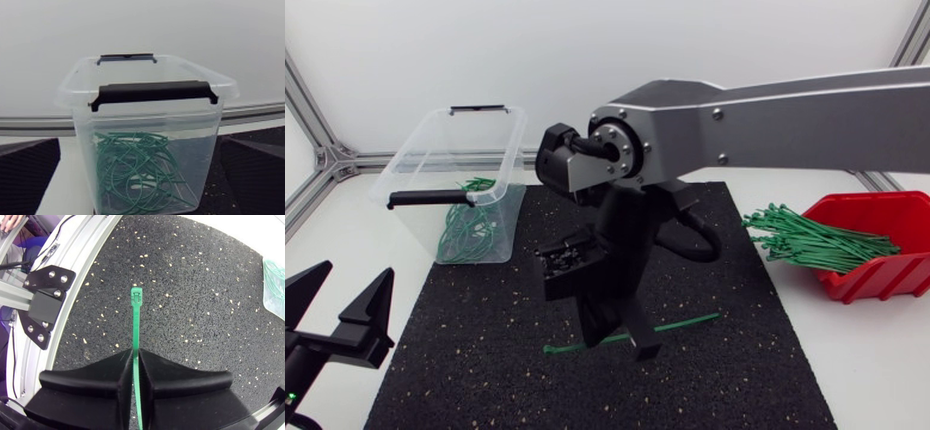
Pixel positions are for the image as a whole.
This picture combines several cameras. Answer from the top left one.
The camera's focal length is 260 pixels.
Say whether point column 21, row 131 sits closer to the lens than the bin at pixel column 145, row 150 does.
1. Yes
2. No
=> 2
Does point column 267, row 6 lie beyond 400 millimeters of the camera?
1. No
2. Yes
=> 2
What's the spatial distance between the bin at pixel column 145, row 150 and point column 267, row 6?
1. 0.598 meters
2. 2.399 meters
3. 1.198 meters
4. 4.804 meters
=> 1
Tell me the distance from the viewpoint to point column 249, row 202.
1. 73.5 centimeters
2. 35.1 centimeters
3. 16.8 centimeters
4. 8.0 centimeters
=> 4
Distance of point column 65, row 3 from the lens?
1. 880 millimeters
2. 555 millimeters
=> 2
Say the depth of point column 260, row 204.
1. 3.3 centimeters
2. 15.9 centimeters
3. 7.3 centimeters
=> 3
